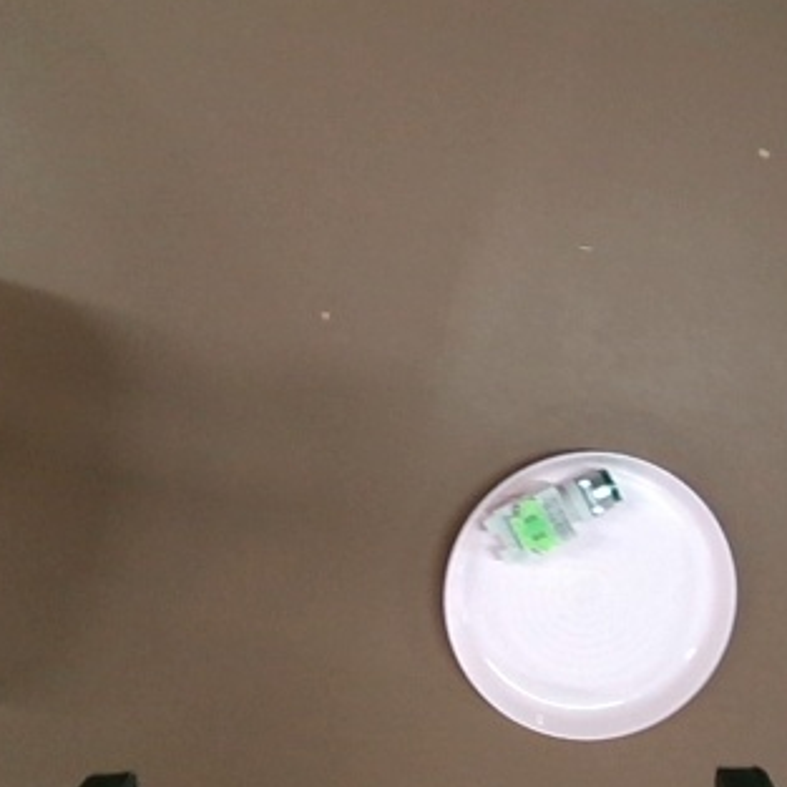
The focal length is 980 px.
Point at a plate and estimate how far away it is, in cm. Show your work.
Location: (584, 642)
Edges: (446, 595), (735, 595)
Size in pixels = 735 − 446 = 289 px
Physical size ≈ 18.5 cm
Distance = focal length × physical size / size in pixels = 980 × 18.5 / 289 = 62.7 cm
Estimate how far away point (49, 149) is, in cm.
58.5
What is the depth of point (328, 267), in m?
0.60
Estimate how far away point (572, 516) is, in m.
0.60
